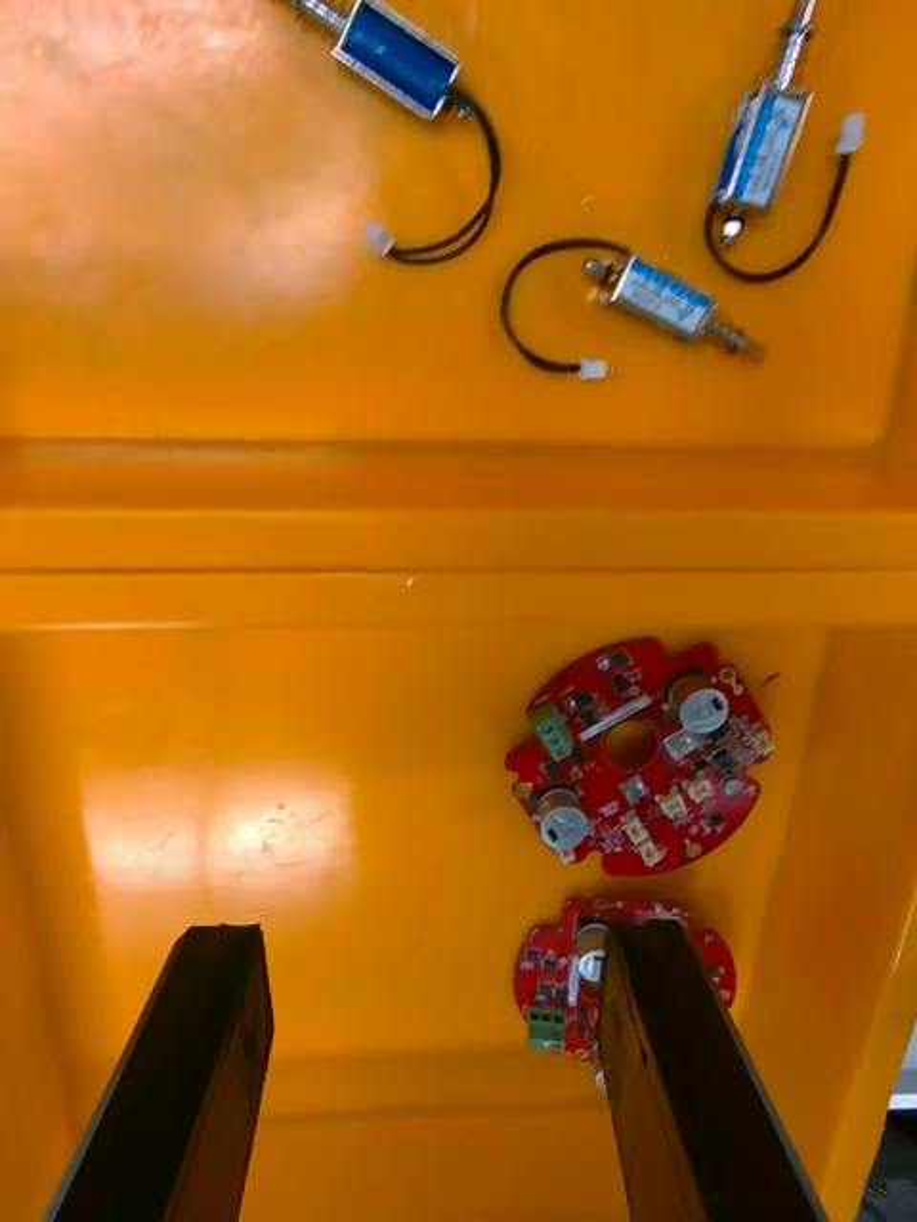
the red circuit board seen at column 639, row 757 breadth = 9 cm
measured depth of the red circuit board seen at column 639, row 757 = 28 cm
